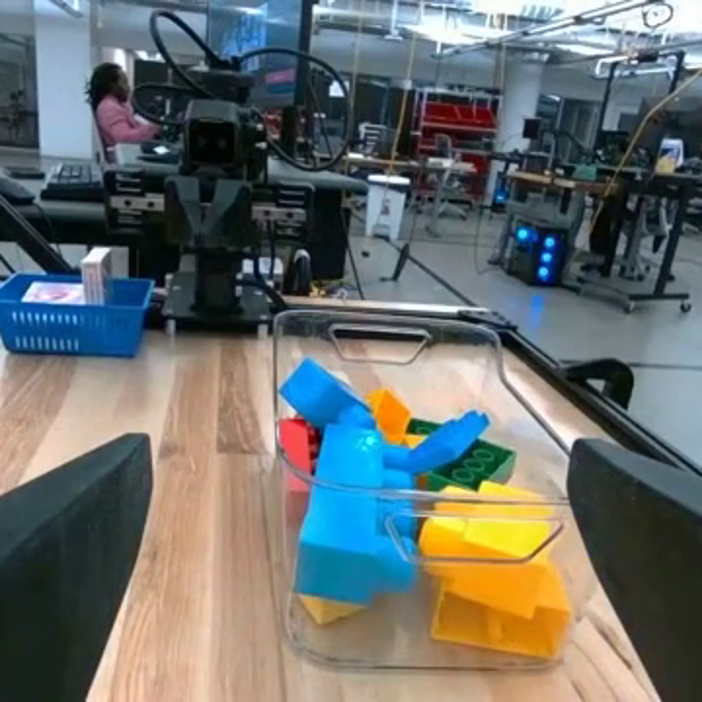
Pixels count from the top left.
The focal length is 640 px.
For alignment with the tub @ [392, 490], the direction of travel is right.
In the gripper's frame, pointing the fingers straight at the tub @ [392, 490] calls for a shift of 4 cm to the right and 13 cm down.
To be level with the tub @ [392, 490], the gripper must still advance 19 cm.
